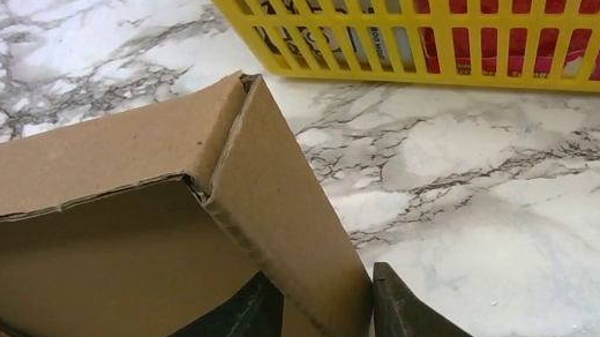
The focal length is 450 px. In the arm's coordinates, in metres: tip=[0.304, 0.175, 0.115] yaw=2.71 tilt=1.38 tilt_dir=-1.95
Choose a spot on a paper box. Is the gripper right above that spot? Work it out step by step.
Paper box: pixel (291, 226)
Going straight down, the gripper lands at: (327, 275)
Error right in the picture ≈ 0.002 m
Error up in the picture ≈ -0.002 m
Picture right, in the arm's axes = (cos(yaw), sin(yaw)) = (cos(2.71), sin(2.71)) = (-0.908, 0.418)
Picture up, in the arm's axes = (-sin(yaw), cos(yaw)) = (-0.418, -0.908)
Move = error right × picture right + error up × picture up = 0.002 × (-0.908, 0.418) + (-0.002) × (-0.418, -0.908) = (-0.001, 0.003) m
Goal = tip + move = (0.304, 0.175) + (-0.001, 0.003) = (0.303, 0.178) m
Distance to move = √((-0.001)² + 0.003²) = 0.003 m
Lined up (within 0.02 m)? 0.003 < 0.02, so yes
